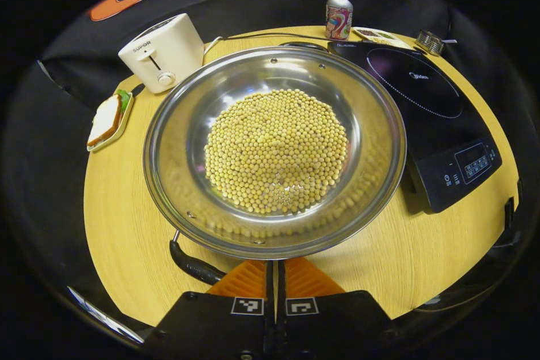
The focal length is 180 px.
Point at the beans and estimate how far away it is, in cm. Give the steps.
Position in the image: (276, 151)
Opposite edges: (204, 154), (347, 150)
Apparent size = sqrt((347 - 204)^2 + (154 - 150)^2) = 143 px
Physical size ≈ 16.1 cm
Distance = focal length * physical size / apparent size = 180 * 16.1 / 143 = 20.3 cm
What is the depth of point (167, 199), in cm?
13.4
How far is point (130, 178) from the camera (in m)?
0.225
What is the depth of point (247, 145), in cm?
20.2
